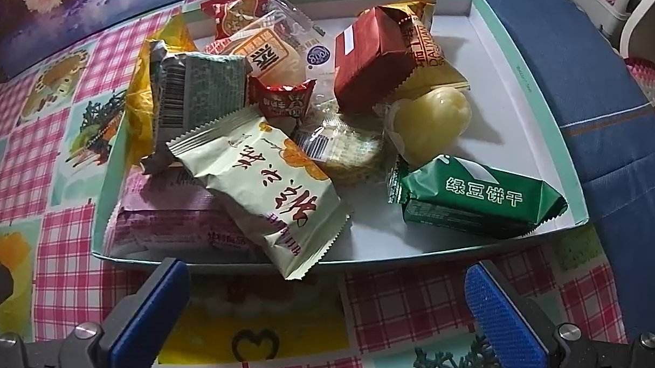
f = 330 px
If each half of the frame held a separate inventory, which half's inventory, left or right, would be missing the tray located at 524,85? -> left
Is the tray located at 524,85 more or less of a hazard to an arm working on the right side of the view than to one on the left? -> more
